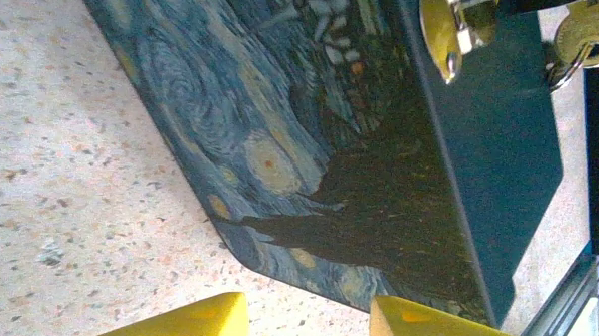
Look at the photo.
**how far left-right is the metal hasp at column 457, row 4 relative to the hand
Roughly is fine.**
The left/right gap between the gripper fingers and the metal hasp at column 457, row 4 measures 30 mm to the right.

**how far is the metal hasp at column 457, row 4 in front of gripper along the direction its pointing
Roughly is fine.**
Depth-wise, along the approach, the metal hasp at column 457, row 4 lies in front of the fingers by 20 mm.

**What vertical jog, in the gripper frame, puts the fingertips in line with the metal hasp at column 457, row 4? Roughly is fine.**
The tool-frame vertical offset from the gripper line to the metal hasp at column 457, row 4 comes out to 67 mm up.

